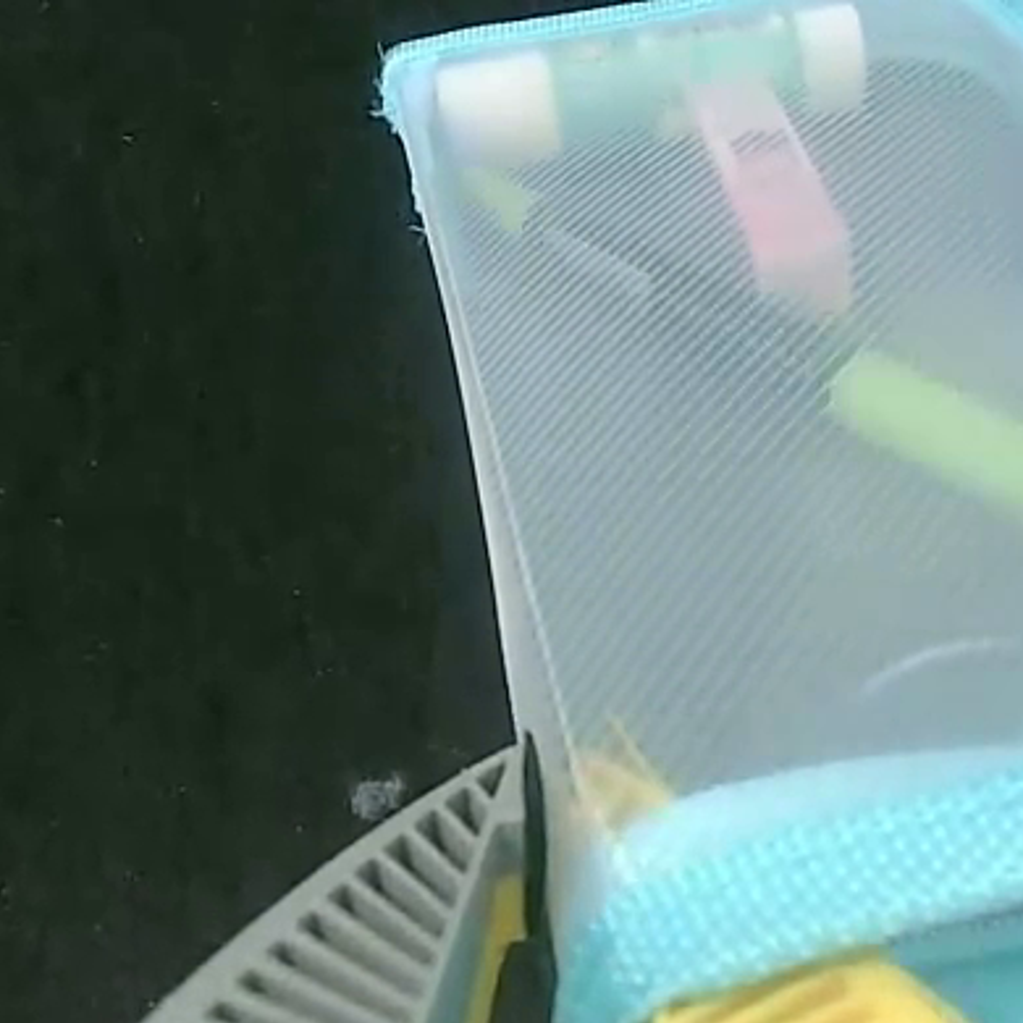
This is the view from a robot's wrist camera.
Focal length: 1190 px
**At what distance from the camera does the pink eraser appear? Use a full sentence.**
The depth of the pink eraser is 0.234 meters.

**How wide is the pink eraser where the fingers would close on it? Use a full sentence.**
The real-world width of the pink eraser is close to 0.019 meters.

